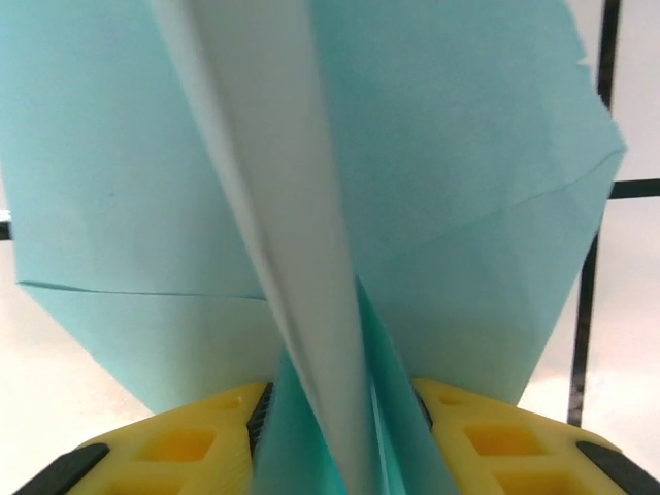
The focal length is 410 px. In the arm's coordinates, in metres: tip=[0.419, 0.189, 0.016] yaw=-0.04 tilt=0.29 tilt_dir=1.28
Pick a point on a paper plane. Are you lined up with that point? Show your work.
Paper plane: pixel (464, 155)
Where the gripper would land: (338, 402)
Error right in the image ≈ 0.027 m
Error up in the image ≈ 0.055 m
Image right, in the arm's axes = (cos(yaw), sin(yaw)) = (cos(-0.04), sin(-0.04)) = (0.999, -0.040)
Image up, in the arm's axes = (-sin(yaw), cos(yaw)) = (0.040, 0.999)
Move = error right × image right + error up × image up = 0.027 × (0.999, -0.040) + 0.055 × (0.040, 0.999) = (0.029, 0.054) m
Goal = tip + move = (0.419, 0.189) + (0.029, 0.054) = (0.448, 0.243) m
Length of the move = √(0.029² + 0.054²) = 0.061 m
Lined up (within 0.02 m)? 0.061 ≥ 0.02, so no
